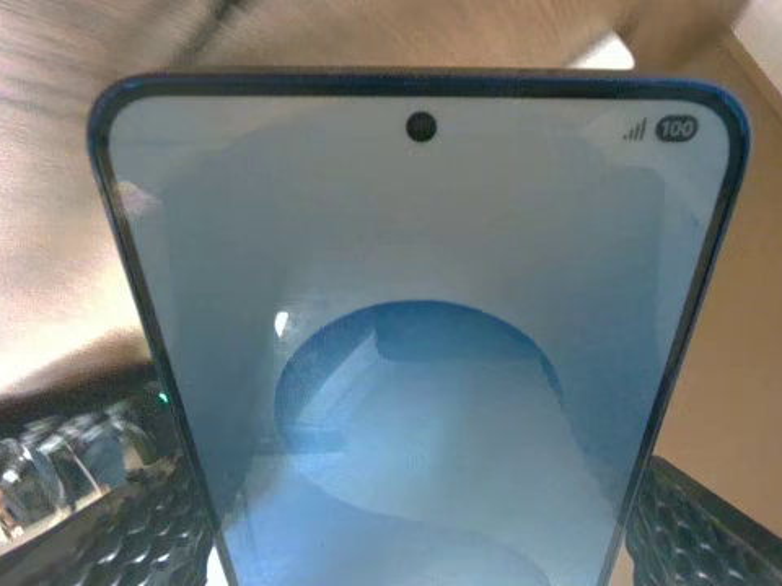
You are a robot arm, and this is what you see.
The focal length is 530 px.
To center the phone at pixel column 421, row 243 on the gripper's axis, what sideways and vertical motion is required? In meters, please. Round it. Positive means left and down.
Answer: (0.00, -0.05)
